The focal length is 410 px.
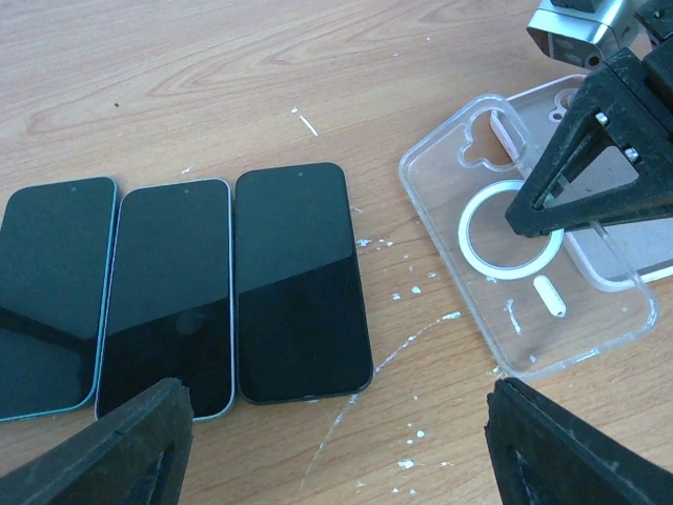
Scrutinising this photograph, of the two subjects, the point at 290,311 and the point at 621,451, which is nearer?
the point at 621,451

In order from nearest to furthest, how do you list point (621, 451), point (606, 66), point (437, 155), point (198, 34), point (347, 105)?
1. point (621, 451)
2. point (606, 66)
3. point (437, 155)
4. point (347, 105)
5. point (198, 34)

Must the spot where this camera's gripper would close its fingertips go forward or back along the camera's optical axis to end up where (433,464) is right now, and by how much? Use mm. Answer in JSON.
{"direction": "forward", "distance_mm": 102}

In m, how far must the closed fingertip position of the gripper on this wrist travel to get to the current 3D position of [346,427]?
0.122

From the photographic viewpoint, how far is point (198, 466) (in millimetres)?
198

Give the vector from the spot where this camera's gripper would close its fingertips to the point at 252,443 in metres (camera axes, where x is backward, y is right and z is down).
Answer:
(-0.107, -0.041, 0.059)

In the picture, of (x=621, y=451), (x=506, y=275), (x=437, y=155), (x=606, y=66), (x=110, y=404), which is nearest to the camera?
(x=621, y=451)

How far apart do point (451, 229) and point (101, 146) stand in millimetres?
253

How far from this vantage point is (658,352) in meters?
0.219

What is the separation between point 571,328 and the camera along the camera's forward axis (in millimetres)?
227

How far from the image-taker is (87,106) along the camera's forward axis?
1.037 ft

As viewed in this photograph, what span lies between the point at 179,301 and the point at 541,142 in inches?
10.09

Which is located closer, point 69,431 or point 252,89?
point 69,431

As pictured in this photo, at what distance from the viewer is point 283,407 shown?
0.689ft

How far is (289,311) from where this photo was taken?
8.88 inches

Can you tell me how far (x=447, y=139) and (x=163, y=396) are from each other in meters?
0.264

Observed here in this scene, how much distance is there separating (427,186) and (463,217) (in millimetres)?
32

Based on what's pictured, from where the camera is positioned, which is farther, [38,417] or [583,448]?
[38,417]

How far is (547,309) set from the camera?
0.232 meters

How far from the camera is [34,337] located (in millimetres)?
221

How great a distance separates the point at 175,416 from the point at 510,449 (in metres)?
0.071

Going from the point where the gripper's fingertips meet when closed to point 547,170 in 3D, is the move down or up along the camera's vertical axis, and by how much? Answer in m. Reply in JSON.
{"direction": "up", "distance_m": 0.076}

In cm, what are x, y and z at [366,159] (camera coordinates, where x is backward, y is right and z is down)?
(-28.6, 2.3, -6.5)

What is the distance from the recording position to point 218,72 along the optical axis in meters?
0.332

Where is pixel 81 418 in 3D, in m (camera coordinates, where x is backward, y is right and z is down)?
(-0.209, -0.129, 0.084)

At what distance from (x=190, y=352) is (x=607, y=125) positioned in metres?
0.226

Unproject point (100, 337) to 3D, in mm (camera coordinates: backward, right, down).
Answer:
(-220, -126, 45)
